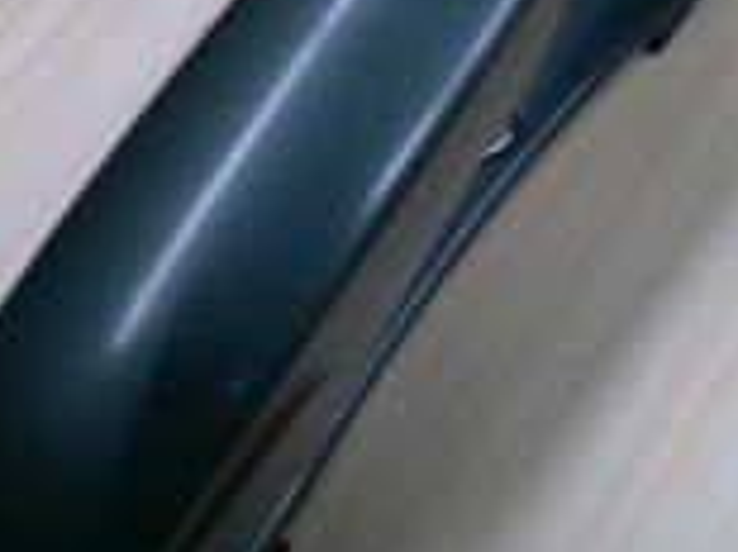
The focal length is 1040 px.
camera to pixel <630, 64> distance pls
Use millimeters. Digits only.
224
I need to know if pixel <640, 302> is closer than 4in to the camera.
no
